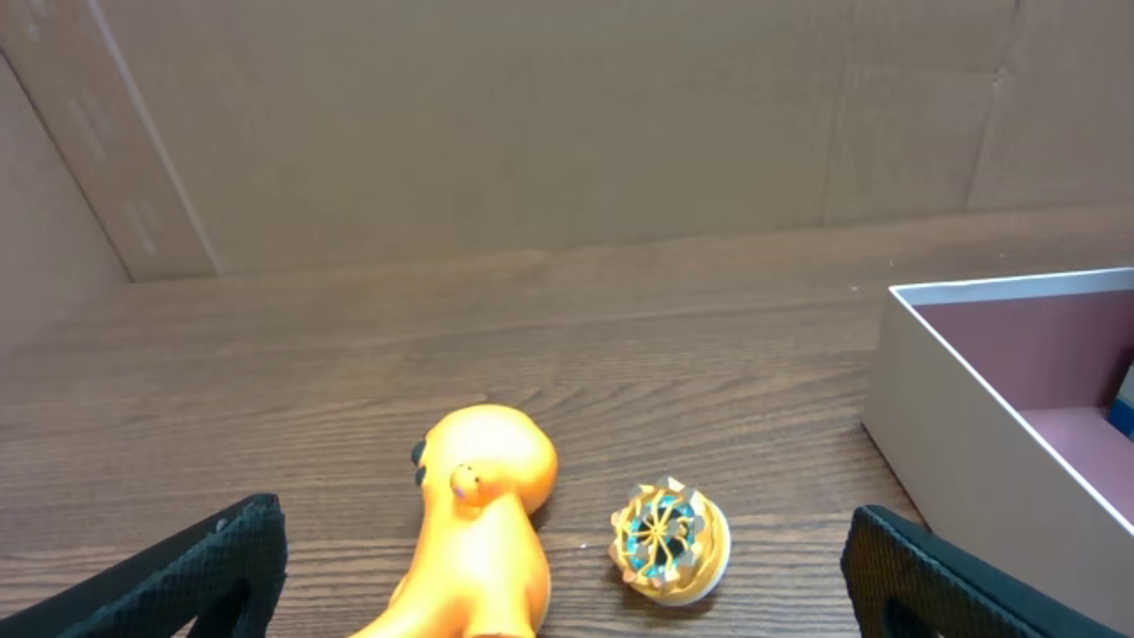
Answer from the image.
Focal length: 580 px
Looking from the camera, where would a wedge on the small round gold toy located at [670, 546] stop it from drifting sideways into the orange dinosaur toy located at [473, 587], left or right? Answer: Left
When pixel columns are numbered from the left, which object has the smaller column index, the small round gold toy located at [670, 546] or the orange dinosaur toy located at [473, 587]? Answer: The orange dinosaur toy
